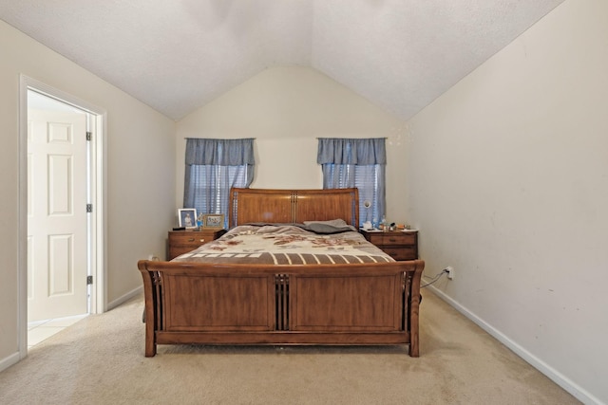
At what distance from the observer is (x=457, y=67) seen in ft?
9.10

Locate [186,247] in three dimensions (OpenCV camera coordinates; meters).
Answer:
(-1.67, 0.64, 4.02)

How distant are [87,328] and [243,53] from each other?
3555 mm

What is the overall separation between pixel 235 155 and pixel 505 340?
3.93m

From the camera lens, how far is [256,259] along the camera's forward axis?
2.21m

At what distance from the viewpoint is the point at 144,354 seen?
2.09 meters

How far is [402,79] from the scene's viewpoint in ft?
11.3

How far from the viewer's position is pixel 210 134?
4.50 metres

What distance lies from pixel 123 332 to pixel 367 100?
4.29m

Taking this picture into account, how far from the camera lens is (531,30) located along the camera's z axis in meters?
2.02

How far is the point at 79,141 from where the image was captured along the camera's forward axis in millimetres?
2824

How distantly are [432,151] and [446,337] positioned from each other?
219cm

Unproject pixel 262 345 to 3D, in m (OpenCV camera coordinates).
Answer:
(-0.31, 1.09, 2.14)

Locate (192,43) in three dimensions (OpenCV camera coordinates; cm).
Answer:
(-121, -173, 305)

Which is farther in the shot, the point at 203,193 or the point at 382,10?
the point at 203,193

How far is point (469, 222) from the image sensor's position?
9.05ft

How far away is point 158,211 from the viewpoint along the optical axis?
12.9ft

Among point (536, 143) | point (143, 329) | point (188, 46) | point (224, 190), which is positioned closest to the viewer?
point (536, 143)

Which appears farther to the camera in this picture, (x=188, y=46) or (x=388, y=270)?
(x=188, y=46)

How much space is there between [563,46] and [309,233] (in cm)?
279

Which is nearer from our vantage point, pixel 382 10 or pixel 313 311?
pixel 313 311

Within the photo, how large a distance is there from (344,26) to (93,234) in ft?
11.3

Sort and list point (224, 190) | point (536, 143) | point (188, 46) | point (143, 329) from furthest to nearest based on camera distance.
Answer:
point (224, 190), point (188, 46), point (143, 329), point (536, 143)
